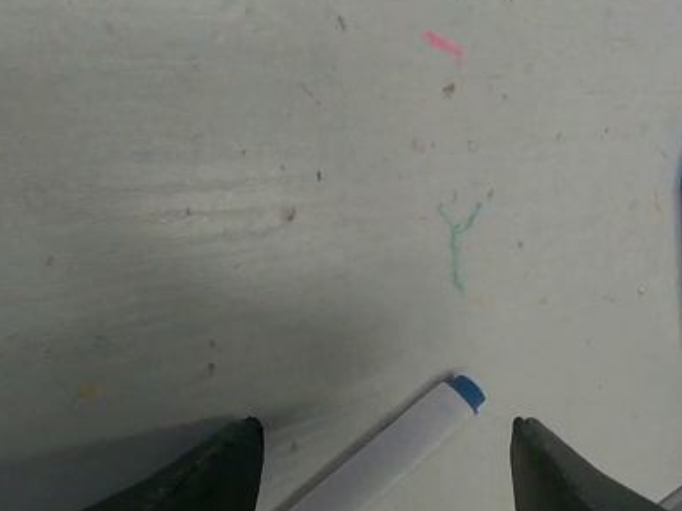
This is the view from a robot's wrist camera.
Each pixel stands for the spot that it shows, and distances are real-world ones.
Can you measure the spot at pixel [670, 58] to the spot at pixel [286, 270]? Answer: about 149 mm
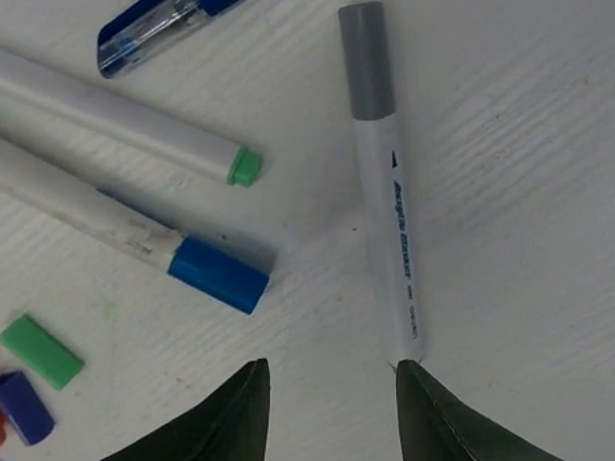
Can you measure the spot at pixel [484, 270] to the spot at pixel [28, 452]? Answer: about 208 mm
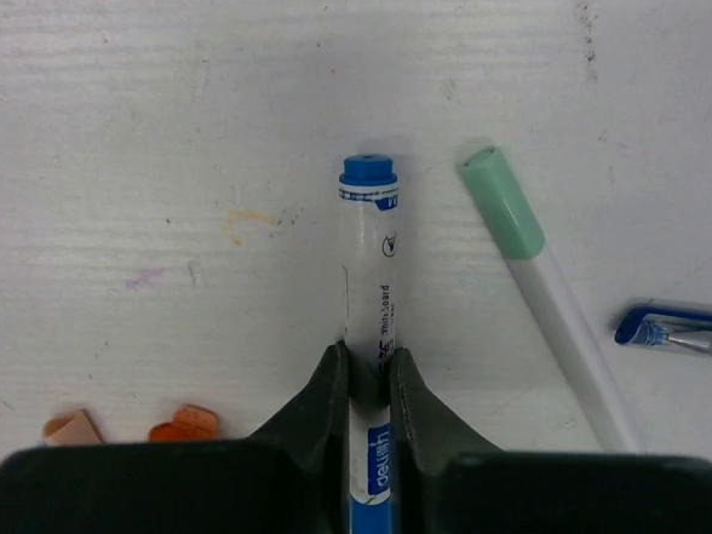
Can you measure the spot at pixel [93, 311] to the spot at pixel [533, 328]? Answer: about 136 mm
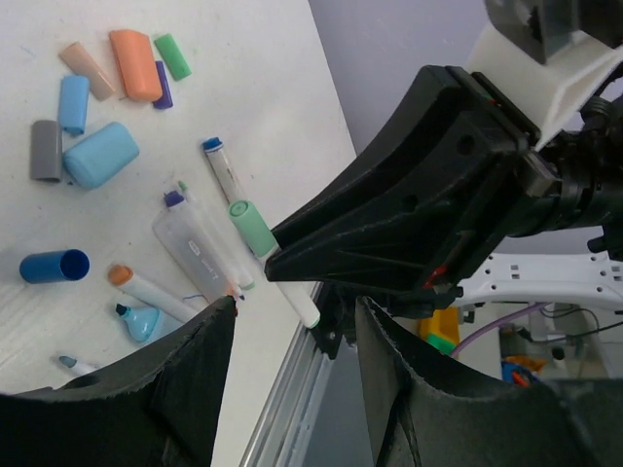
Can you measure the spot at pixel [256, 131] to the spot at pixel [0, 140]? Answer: about 228 mm
